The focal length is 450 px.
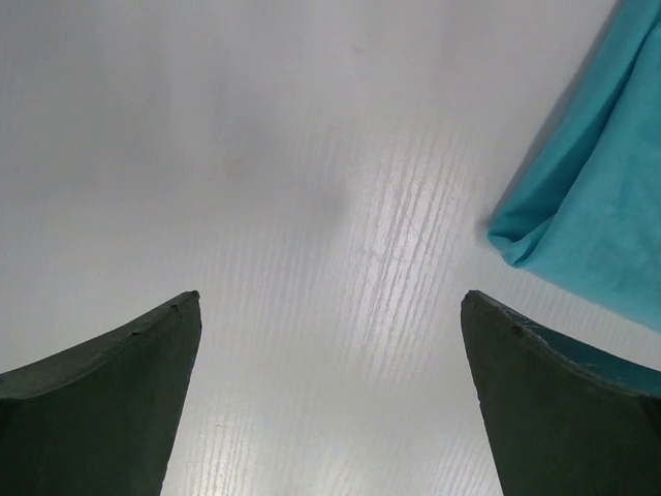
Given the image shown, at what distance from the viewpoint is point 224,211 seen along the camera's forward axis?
0.662 feet

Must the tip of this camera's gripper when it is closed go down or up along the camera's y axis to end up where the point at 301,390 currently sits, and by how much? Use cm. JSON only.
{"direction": "down", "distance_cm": 5.6}

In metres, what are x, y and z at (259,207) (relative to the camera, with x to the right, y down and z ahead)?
(-0.032, -0.019, 0.204)

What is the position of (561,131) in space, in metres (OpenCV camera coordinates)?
(0.110, -0.056, 0.210)

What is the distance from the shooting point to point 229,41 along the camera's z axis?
18.2 centimetres

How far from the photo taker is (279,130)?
19.5 cm

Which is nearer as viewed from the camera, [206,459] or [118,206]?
[118,206]

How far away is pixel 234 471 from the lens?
0.244 meters

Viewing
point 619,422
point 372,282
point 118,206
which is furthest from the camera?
point 372,282

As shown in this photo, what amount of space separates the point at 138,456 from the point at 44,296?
0.433ft

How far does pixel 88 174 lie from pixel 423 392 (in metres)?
0.200

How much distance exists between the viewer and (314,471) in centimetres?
25.3

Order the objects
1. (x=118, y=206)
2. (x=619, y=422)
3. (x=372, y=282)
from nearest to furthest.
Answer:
(x=619, y=422) < (x=118, y=206) < (x=372, y=282)

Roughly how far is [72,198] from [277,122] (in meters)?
0.094

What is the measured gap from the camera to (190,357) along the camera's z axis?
0.139m

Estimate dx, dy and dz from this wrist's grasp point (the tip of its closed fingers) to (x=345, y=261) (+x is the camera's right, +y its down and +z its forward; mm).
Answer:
(8, -12, 69)

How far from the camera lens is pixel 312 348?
22.9 centimetres

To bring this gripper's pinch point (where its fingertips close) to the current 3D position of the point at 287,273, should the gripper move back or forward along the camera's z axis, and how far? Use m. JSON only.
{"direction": "forward", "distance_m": 0.066}

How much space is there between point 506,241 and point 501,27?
9.7 centimetres

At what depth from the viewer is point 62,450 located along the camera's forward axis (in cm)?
7.4

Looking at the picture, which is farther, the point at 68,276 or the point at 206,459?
the point at 206,459

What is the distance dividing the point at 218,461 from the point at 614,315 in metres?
0.238

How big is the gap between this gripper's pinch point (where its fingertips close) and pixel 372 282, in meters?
0.077

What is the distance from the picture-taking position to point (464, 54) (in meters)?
0.198

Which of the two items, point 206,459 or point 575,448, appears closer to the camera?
point 575,448

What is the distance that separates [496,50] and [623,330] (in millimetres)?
178

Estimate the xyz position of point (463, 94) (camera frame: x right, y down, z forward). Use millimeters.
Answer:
(61, -71, 203)
